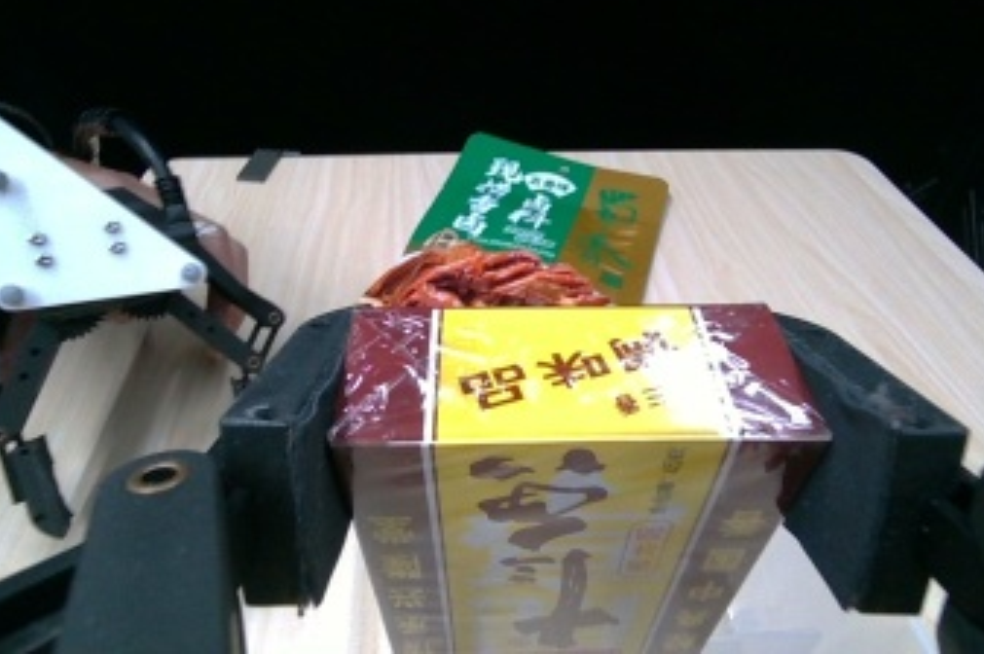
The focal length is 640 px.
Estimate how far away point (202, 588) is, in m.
0.050
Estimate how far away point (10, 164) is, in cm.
19.6
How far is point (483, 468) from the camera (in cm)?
7.7
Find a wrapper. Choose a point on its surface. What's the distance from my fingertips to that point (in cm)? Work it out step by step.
Where the fingertips would meet: at (545, 340), depth ≈ 11.2 cm
Wrapper: at (579, 445), depth ≈ 7.5 cm
Ahead = object depth - fingertip depth = 7.5 - 11.2 = -3.7 cm
Right of the fingertips ≈ 0.1 cm
Down from the fingertips ≈ 1.0 cm
Distance = √(ahead² + right² + down²) = √((-3.7)² + 0.1² + 1.0²) = 3.8 cm
